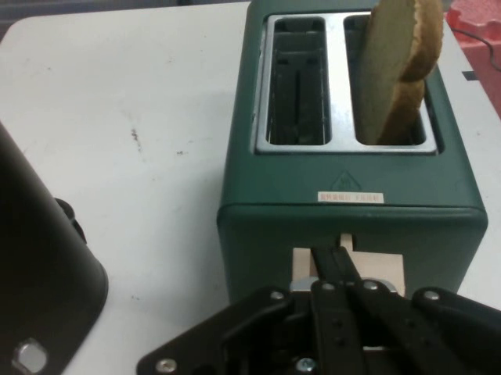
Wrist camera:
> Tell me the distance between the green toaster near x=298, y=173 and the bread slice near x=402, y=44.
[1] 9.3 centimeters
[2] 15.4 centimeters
1
